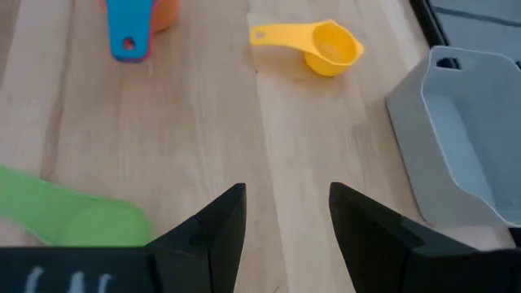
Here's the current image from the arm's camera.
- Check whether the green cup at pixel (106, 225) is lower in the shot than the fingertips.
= yes
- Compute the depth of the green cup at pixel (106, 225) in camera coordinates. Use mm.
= 184
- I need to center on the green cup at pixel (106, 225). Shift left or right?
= left
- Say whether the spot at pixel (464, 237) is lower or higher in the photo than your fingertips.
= lower
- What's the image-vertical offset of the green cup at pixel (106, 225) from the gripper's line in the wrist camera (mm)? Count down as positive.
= 59
